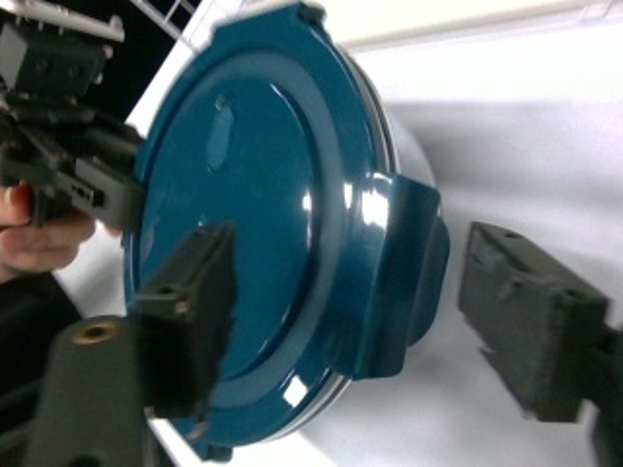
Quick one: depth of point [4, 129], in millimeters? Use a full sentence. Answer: In camera coordinates, point [4, 129] has a depth of 208 millimeters.
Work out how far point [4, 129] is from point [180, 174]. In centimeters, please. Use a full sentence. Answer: Point [4, 129] and point [180, 174] sit about 10.4 centimeters from each other.
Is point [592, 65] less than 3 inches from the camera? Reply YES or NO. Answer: NO
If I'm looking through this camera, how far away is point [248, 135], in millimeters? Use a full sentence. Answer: The distance from the camera to point [248, 135] is 151 millimeters.
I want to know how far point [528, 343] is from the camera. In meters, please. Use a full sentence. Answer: Point [528, 343] appears at a camera distance of 0.075 meters.
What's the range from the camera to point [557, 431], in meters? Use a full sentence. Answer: The depth of point [557, 431] is 0.130 meters.
